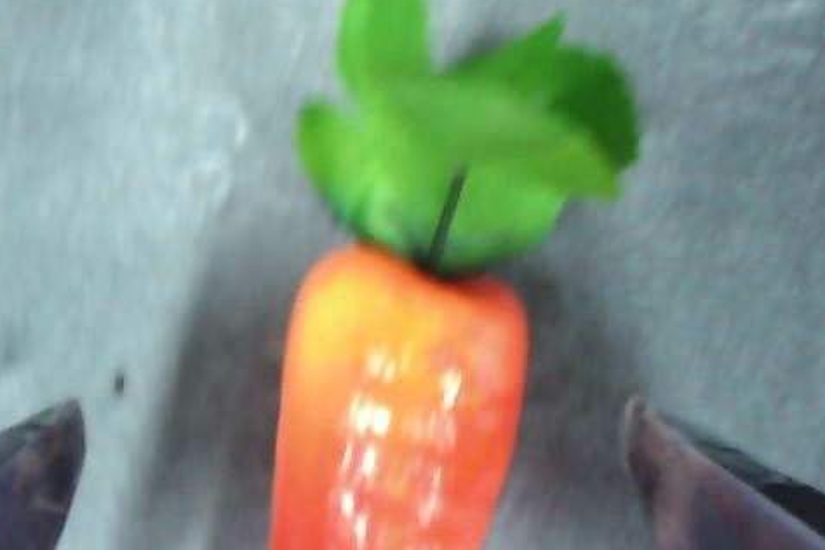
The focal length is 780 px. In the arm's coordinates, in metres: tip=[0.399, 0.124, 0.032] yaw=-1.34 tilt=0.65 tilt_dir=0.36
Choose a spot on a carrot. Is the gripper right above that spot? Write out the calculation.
Carrot: at (399, 430)
Where the gripper would land: (359, 420)
Gap right in the image ≈ 0.008 m
Gap up in the image ≈ -0.003 m
Image right, in the arm's axes = (cos(yaw), sin(yaw)) = (cos(-1.34), sin(-1.34)) = (0.229, -0.973)
Image up, in the arm's axes = (-sin(yaw), cos(yaw)) = (0.973, 0.229)
Move = gap right * image right + gap up * image up = 0.008 * (0.229, -0.973) + (-0.003) * (0.973, 0.229) = (-0.001, -0.008) m
Goal = tip + move = (0.399, 0.124) + (-0.001, -0.008) = (0.398, 0.116) m
Length of the move = sqrt((-0.001)^2 + (-0.008)^2) = 0.008 m
Lined up (within 0.02 m)? 0.008 < 0.02, so yes
